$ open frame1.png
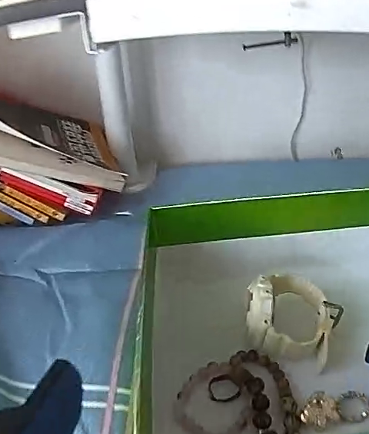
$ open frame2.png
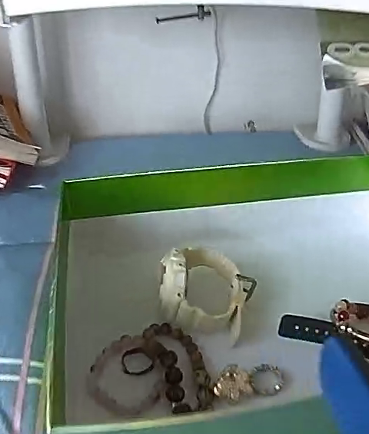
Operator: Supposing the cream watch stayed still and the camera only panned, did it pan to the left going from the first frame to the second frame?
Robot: no
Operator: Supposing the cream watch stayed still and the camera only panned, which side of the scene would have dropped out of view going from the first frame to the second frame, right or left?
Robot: left
